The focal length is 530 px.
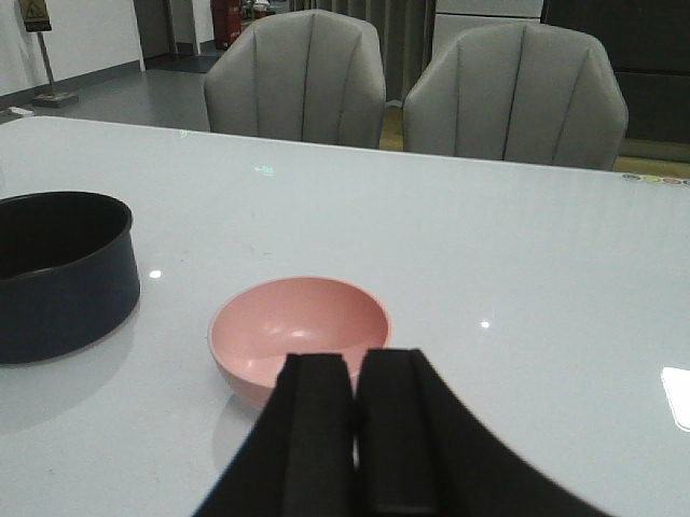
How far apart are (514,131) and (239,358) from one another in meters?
0.998

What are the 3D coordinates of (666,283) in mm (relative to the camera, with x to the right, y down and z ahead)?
(324, 37, 544)

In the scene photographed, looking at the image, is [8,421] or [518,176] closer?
[8,421]

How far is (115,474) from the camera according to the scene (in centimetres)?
34.8

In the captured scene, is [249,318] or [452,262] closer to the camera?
[249,318]

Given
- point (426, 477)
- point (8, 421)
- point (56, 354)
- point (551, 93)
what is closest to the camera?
point (426, 477)

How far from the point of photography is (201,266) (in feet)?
1.886

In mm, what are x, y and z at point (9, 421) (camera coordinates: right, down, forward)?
(-247, 127, 387)

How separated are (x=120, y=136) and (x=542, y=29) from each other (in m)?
0.912

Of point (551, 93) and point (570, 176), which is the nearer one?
point (570, 176)

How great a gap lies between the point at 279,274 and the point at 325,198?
0.667ft

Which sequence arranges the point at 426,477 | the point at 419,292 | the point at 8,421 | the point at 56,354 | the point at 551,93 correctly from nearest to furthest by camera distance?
the point at 426,477, the point at 8,421, the point at 56,354, the point at 419,292, the point at 551,93

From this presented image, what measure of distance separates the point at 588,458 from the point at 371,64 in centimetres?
104.6

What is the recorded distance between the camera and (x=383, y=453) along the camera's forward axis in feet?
0.280

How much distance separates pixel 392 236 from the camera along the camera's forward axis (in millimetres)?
636

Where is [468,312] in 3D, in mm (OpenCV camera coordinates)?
(113, 62, 500)

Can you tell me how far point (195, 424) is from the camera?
383 mm

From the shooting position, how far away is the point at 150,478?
345 mm

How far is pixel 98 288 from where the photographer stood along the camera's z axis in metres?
0.440

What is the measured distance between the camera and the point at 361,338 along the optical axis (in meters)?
0.432

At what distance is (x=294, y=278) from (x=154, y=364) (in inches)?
5.30

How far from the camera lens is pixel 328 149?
0.920 meters

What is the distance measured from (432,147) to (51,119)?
2.647ft
